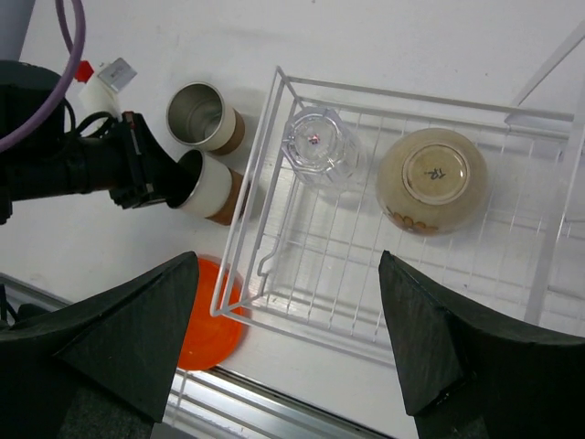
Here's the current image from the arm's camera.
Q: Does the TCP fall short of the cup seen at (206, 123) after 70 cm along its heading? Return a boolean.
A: False
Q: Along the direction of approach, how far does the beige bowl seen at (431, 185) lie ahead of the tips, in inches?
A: 6.2 in
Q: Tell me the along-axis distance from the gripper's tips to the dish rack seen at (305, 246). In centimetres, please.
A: 19.1 cm
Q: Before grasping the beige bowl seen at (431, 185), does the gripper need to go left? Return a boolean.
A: False
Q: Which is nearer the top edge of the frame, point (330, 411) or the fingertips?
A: The fingertips
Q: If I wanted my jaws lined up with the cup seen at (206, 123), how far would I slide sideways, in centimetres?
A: Left by 12.0 cm
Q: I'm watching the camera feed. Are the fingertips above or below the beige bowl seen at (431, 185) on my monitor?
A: Below
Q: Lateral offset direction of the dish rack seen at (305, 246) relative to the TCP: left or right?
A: Right
